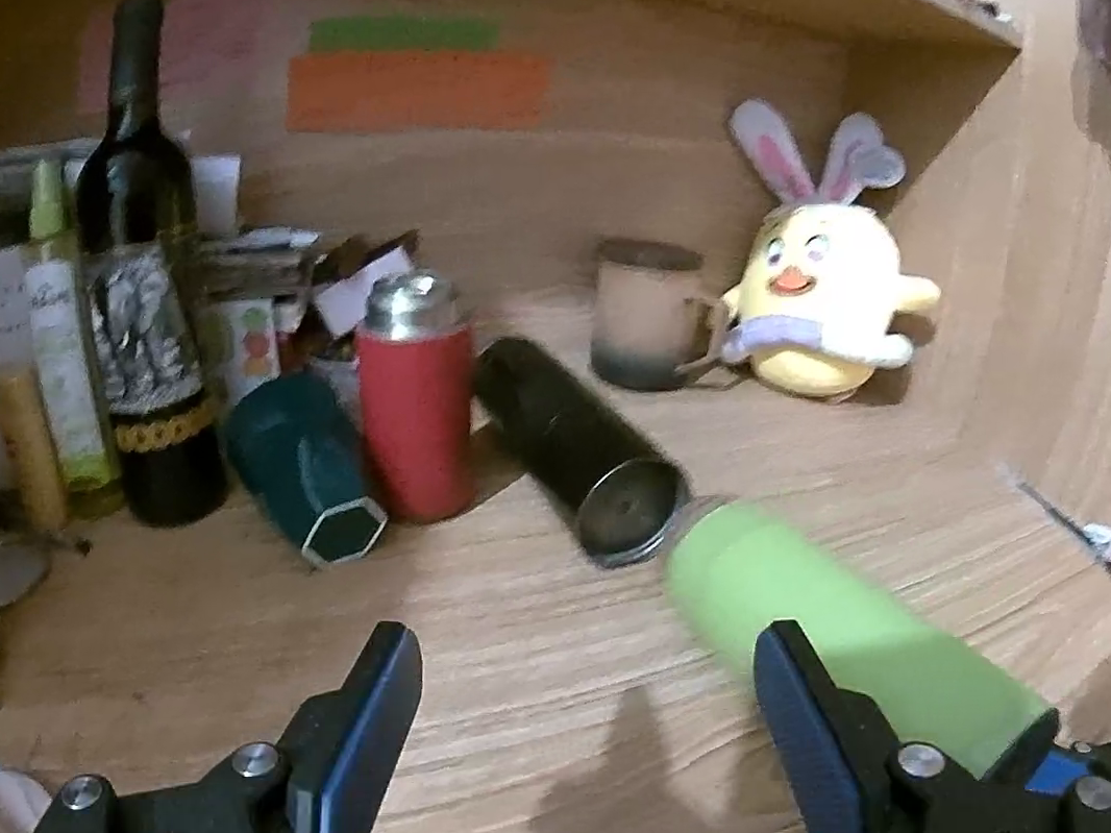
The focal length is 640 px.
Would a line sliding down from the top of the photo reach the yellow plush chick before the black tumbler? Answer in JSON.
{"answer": "yes"}
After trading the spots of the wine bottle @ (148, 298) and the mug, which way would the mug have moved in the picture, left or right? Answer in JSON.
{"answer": "left"}
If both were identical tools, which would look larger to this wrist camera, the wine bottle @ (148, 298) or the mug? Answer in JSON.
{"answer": "the wine bottle"}
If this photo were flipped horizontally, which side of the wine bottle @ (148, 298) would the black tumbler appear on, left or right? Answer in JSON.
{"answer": "left"}
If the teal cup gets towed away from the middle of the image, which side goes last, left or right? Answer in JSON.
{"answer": "right"}
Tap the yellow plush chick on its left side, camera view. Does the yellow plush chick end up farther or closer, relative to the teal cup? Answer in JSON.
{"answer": "farther"}
